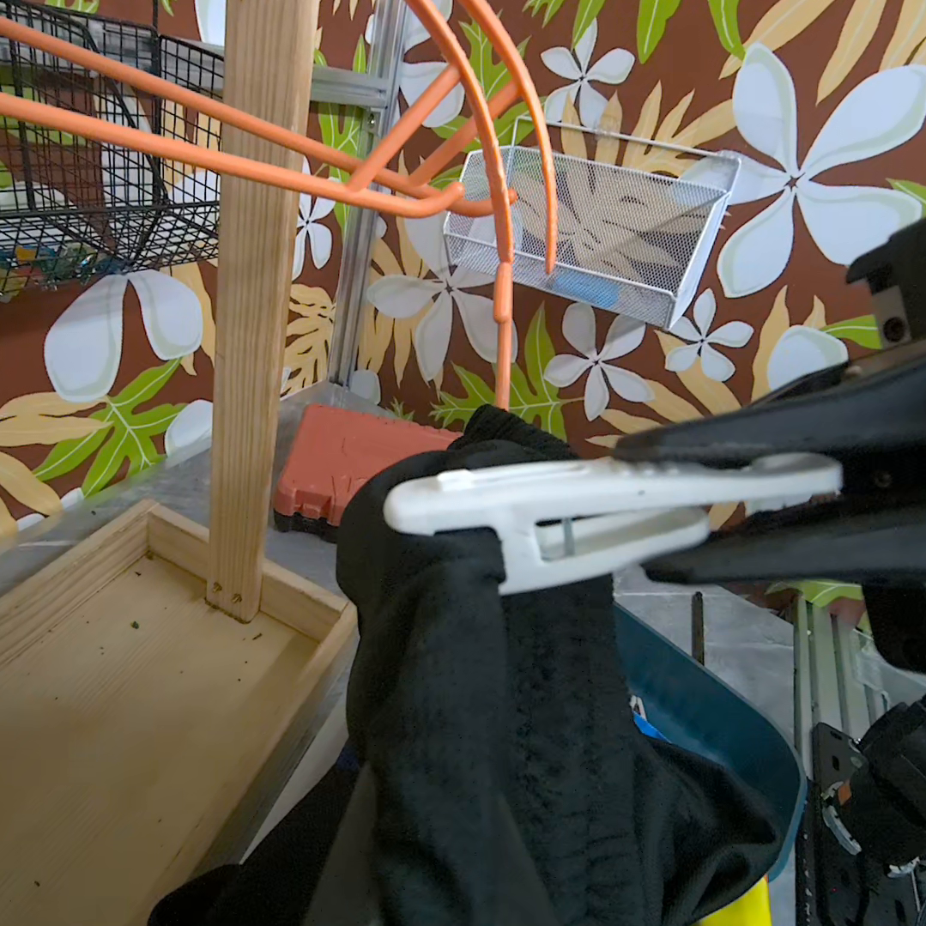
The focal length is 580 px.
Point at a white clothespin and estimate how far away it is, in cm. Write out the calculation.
Pixel: (493, 497)
Edges: (609, 459), (620, 570)
Size in the image = √((620 − 609)² + (570 − 459)²) = 112 px
Physical size ≈ 2.0 cm
Depth = focal length × physical size / size in the image = 580 × 2.0 / 112 = 10.4 cm
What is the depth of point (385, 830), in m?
0.07
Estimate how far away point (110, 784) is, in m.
0.40
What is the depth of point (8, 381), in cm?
51.0
